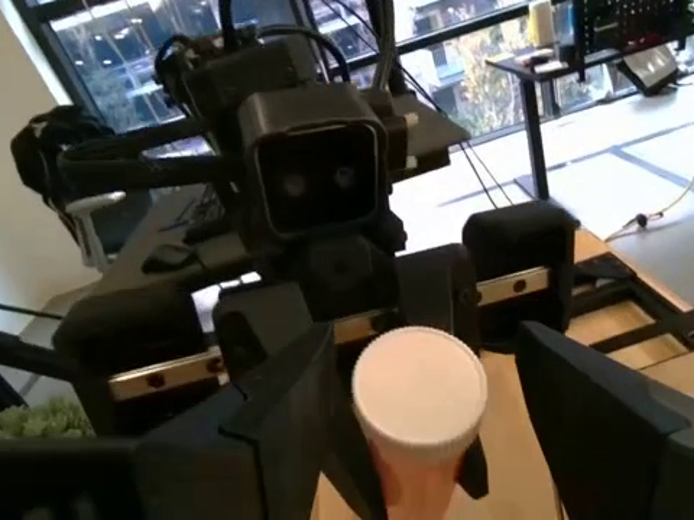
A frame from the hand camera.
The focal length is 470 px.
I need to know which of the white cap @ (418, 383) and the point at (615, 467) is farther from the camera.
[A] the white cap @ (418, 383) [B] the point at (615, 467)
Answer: A
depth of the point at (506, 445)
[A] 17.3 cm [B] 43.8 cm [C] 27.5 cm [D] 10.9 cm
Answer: B
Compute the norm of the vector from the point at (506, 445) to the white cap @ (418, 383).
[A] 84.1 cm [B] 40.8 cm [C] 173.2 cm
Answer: B
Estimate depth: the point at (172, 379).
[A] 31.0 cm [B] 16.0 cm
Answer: B
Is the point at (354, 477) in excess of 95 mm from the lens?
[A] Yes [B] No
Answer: A
